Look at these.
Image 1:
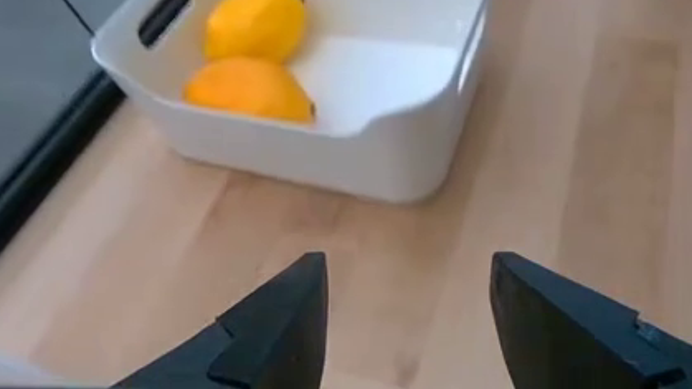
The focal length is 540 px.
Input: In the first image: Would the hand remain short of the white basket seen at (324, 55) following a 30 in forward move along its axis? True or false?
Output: False.
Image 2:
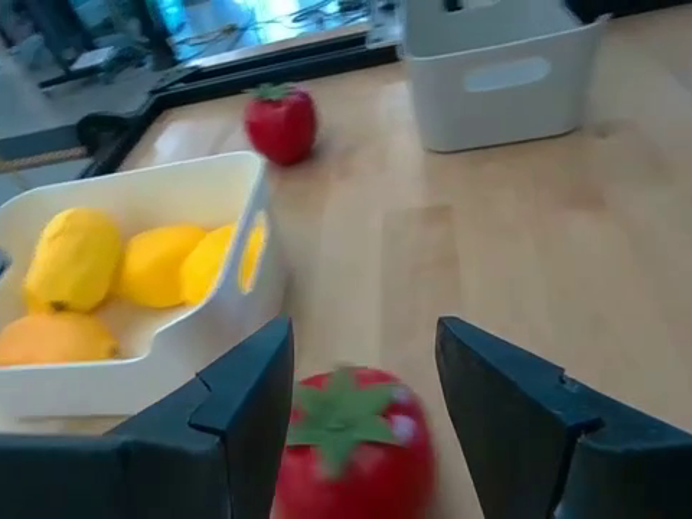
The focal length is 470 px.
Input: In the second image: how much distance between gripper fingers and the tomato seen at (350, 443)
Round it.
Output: 2 in.
